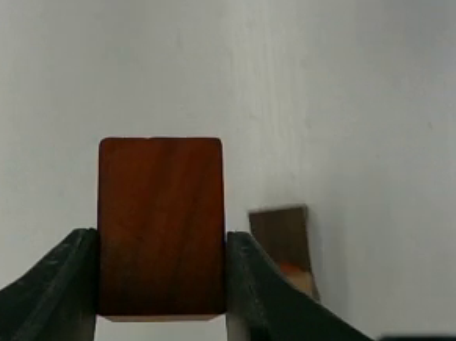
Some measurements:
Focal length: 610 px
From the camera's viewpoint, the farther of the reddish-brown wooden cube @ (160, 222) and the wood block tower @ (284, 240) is the wood block tower.
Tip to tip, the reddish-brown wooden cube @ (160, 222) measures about 44 millimeters.
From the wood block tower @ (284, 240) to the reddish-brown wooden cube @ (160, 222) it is 213 millimeters.
